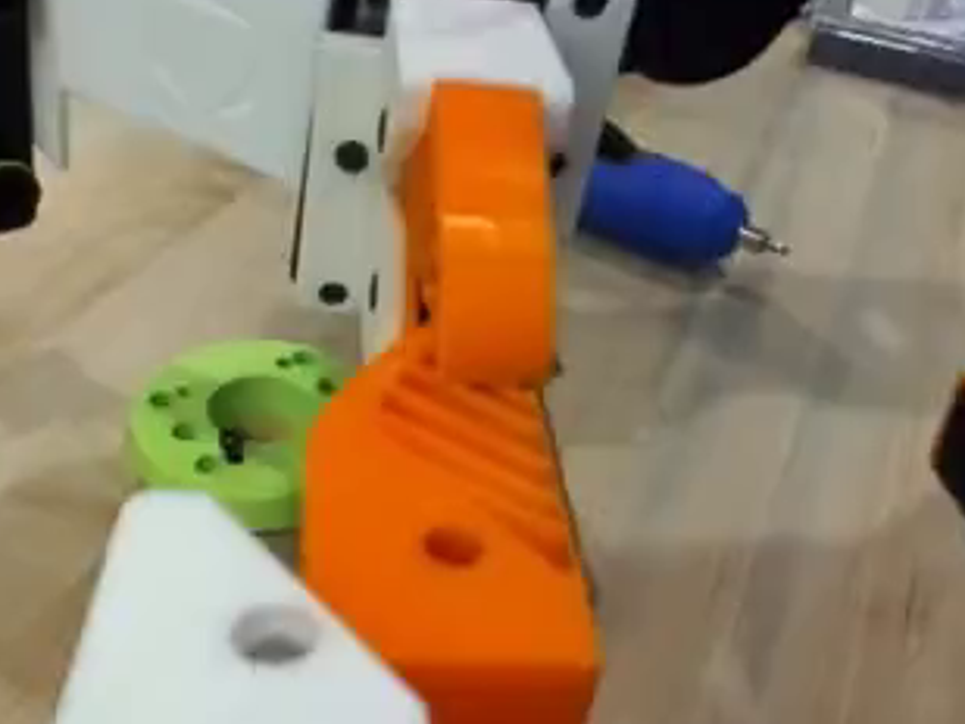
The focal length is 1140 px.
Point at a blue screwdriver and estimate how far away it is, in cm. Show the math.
Location: (663, 201)
Edges: (662, 262), (705, 172)
Span in the image = sqrt((705 - 662)^2 + (262 - 172)^2) = 100 px
Real span: about 4.6 cm
Distance = focal length * real span / span in the image = 1140 * 4.6 / 100 = 52.4 cm
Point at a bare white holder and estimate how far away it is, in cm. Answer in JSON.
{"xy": [213, 684], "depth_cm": 12.6}
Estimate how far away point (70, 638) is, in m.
0.34
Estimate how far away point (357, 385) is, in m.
0.18
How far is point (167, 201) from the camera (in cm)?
55.3
